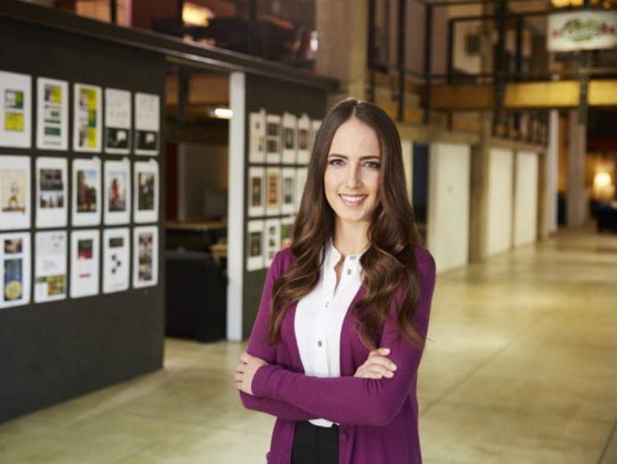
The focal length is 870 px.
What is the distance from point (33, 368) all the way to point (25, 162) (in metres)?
1.44

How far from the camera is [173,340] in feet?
29.3

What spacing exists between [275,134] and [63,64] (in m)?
3.29

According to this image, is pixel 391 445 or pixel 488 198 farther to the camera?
pixel 488 198

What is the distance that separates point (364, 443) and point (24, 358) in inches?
177

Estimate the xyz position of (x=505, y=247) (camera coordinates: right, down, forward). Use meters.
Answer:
(4.38, 0.34, 19.41)

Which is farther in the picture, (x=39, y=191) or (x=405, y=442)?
(x=39, y=191)

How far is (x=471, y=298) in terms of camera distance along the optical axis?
1205 cm

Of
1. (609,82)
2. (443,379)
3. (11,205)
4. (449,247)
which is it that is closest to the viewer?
(11,205)

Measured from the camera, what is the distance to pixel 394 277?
2080 mm

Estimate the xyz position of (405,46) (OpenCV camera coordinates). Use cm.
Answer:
(157, -301, 1418)

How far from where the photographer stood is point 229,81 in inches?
410

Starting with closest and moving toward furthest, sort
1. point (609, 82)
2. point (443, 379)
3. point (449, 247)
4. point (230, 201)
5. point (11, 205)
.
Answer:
point (11, 205) → point (443, 379) → point (230, 201) → point (609, 82) → point (449, 247)

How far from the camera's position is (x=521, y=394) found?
682 cm

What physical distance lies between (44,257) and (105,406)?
1.16m

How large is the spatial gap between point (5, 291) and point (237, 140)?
11.0 feet

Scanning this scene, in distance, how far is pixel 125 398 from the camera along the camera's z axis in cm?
652

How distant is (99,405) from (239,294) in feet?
8.70

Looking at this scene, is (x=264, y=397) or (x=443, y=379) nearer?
(x=264, y=397)

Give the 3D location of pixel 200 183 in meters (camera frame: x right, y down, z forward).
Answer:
(-2.17, -0.98, 17.50)

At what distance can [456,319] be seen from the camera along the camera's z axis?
1034 centimetres

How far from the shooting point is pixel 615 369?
776cm

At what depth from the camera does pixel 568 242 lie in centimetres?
2206
